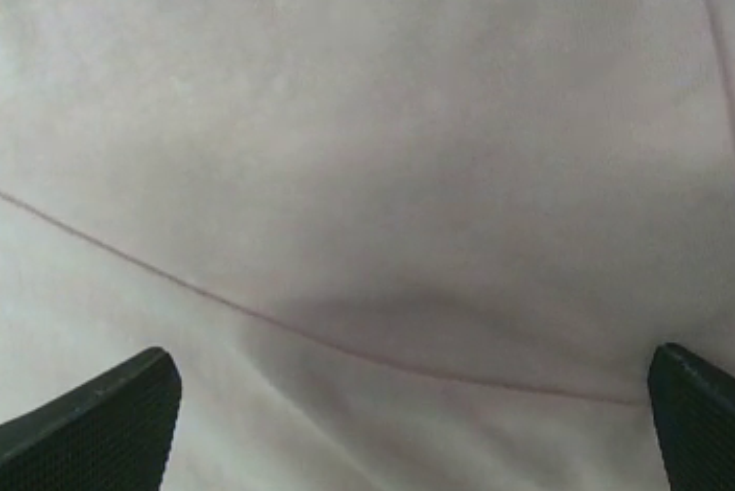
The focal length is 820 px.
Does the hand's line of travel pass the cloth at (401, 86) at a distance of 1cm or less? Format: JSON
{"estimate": false}
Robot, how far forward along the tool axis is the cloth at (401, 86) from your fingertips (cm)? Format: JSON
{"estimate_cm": 3.8}
